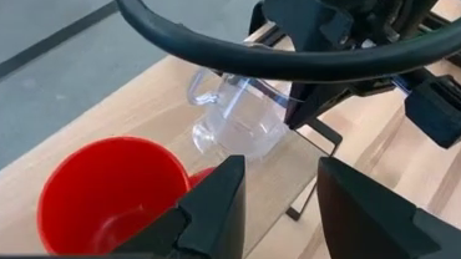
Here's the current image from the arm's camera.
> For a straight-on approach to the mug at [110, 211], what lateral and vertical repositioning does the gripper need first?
4.2 inches left, 4.5 inches down
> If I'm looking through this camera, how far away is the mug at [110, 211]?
11.3 inches
